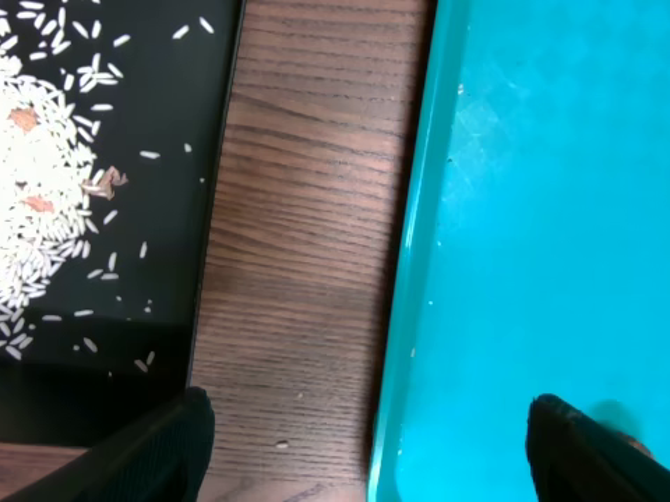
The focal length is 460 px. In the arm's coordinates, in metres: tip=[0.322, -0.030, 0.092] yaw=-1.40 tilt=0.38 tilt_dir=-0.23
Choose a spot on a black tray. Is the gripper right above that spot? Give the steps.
Black tray: pixel (46, 399)
Where the gripper would land: (335, 306)
Error right in the picture ≈ -0.111 m
Error up in the picture ≈ -0.032 m
Picture right, in the arm's axes = (cos(yaw), sin(yaw)) = (cos(-1.40), sin(-1.40)) = (0.170, -0.985)
Picture up, in the arm's axes = (-sin(yaw), cos(yaw)) = (0.985, 0.170)
Move = error right × picture right + error up × picture up = -0.111 × (0.170, -0.985) + (-0.032) × (0.985, 0.170) = (-0.050, 0.104) m
Goal = tip + move = (0.322, -0.030) + (-0.050, 0.104) = (0.272, 0.074) m
Distance to move = √((-0.050)² + 0.104²) = 0.115 m
Lined up (within 0.02 m)? 0.115 ≥ 0.02, so no
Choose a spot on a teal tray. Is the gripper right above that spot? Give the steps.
Teal tray: pixel (609, 272)
Where the gripper would land: (335, 306)
Error right in the picture ≈ 0.125 m
Error up in the picture ≈ 0.013 m
Picture right, in the arm's axes = (cos(yaw), sin(yaw)) = (cos(-1.40), sin(-1.40)) = (0.170, -0.985)
Picture up, in the arm's axes = (-sin(yaw), cos(yaw)) = (0.985, 0.170)
Move = error right × picture right + error up × picture up = 0.125 × (0.170, -0.985) + 0.013 × (0.985, 0.170) = (0.034, -0.121) m
Goal = tip + move = (0.322, -0.030) + (0.034, -0.121) = (0.356, -0.151) m
Distance to move = √(0.034² + (-0.121)²) = 0.126 m
Lined up (within 0.02 m)? 0.126 ≥ 0.02, so no
